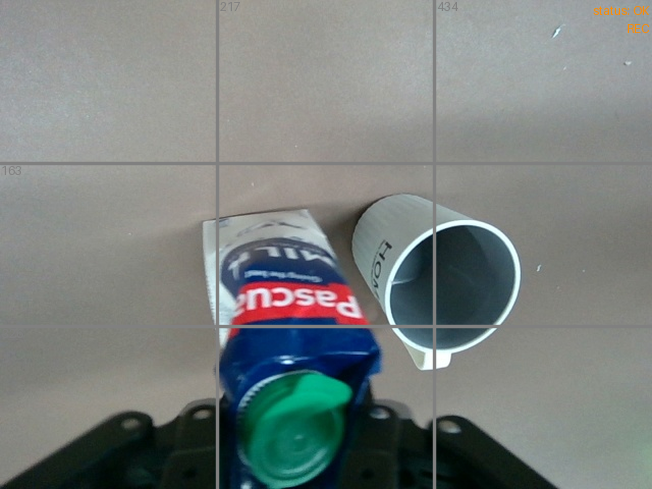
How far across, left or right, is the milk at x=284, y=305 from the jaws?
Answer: Left by 0.005m.
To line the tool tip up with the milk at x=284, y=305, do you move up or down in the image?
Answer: Up.
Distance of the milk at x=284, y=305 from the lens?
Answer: 0.136m.
